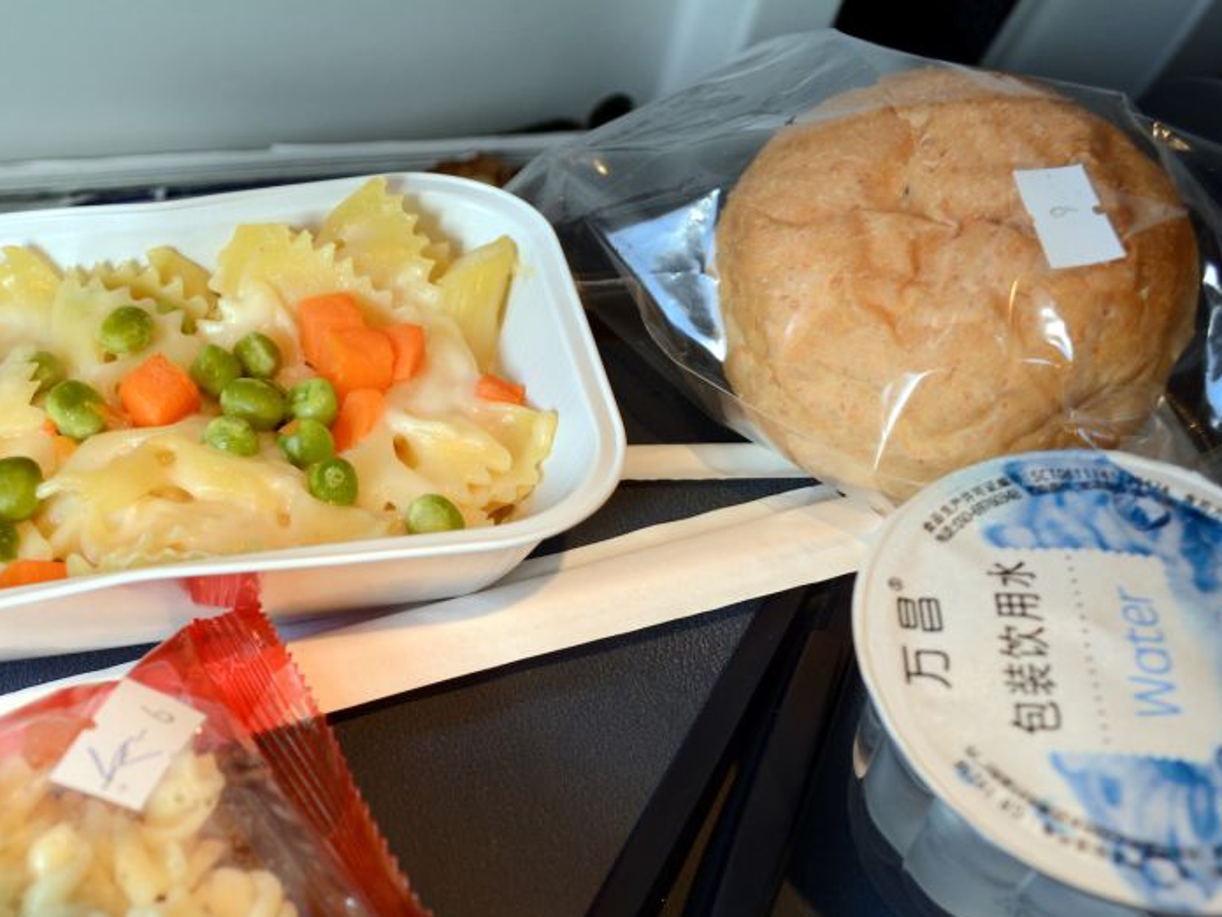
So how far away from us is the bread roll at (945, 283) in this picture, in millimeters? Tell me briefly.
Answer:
It's roughly 211 millimeters from the lens.
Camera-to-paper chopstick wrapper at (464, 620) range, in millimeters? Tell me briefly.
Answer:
Depth: 217 millimeters.
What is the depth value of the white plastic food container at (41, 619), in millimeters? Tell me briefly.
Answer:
About 198 millimeters.
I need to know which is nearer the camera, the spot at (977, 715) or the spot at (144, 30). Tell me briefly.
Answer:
The spot at (977, 715), it seems.
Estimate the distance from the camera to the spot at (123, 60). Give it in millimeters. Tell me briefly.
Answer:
Its depth is about 276 millimeters.
